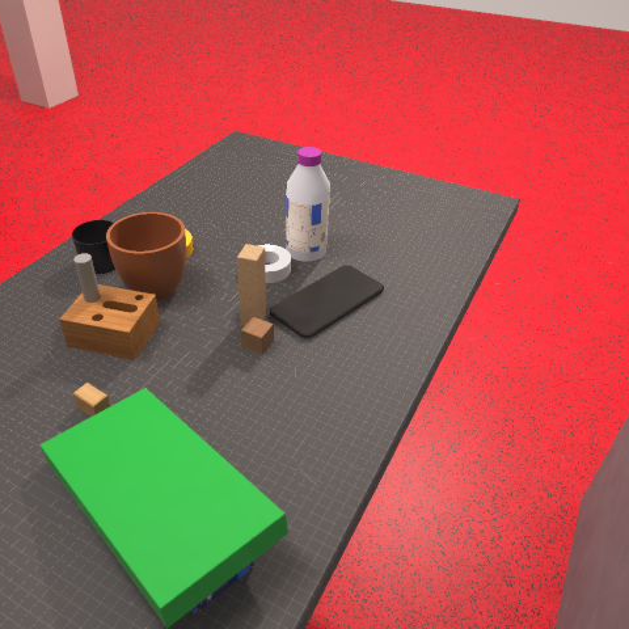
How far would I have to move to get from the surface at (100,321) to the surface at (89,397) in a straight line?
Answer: 9.9 centimetres
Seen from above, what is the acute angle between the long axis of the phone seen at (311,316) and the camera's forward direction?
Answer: 43°
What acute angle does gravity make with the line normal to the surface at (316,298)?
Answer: 0°
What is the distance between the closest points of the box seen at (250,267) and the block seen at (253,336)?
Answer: 1.0 centimetres
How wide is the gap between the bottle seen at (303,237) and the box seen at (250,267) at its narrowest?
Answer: 12.6 centimetres
